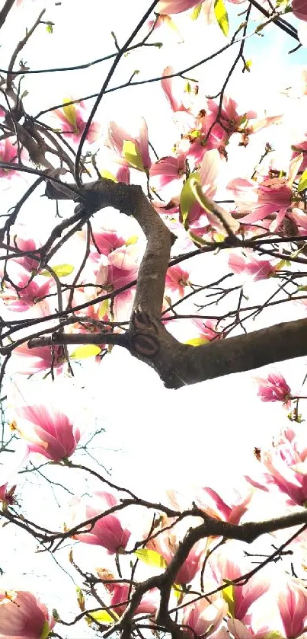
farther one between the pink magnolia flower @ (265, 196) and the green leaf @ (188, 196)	the pink magnolia flower
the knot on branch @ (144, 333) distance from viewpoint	0.8 meters
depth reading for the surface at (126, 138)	1.3 meters
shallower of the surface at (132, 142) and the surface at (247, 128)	the surface at (132, 142)
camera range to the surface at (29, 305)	1.4 meters
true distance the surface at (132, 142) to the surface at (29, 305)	0.4 meters
